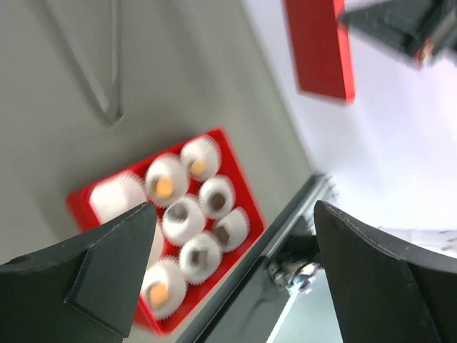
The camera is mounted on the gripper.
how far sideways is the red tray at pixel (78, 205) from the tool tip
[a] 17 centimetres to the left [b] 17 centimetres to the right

a

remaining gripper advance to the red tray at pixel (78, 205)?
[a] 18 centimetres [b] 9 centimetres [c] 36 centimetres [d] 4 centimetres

b

